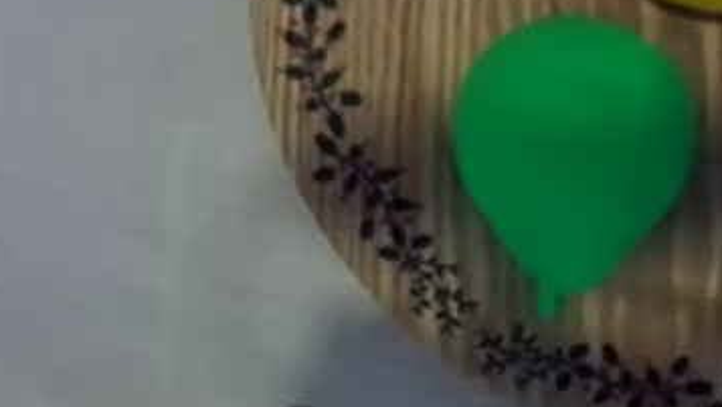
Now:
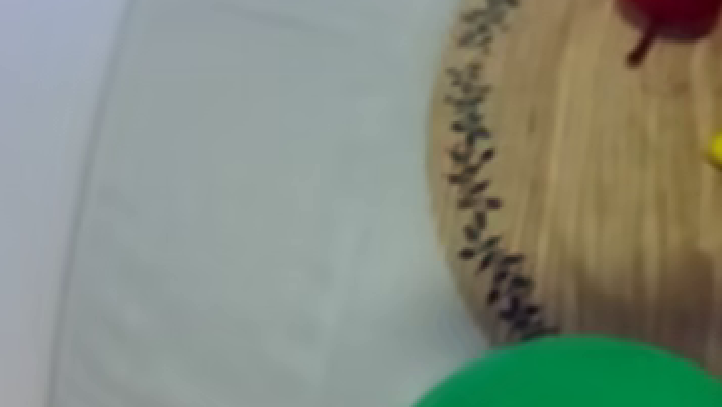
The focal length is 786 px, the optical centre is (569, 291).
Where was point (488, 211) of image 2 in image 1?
[345, 110]
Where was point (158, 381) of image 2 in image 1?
[1, 386]
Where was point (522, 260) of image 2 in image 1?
[401, 173]
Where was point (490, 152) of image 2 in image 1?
[339, 27]
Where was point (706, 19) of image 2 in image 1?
out of view
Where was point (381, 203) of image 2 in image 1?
[208, 120]
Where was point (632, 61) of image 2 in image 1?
out of view
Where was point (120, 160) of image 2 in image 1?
out of view
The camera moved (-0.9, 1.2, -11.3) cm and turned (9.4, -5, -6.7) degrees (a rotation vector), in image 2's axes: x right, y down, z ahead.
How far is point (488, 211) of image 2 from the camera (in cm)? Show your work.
Match in image 1: (345, 110)
Lens distortion: too large to triangulate
Depth by eye ≈ 38.2 cm
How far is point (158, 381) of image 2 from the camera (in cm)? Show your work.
Match in image 1: (1, 386)
Lens distortion: too large to triangulate
Depth by eye ≈ 45.7 cm
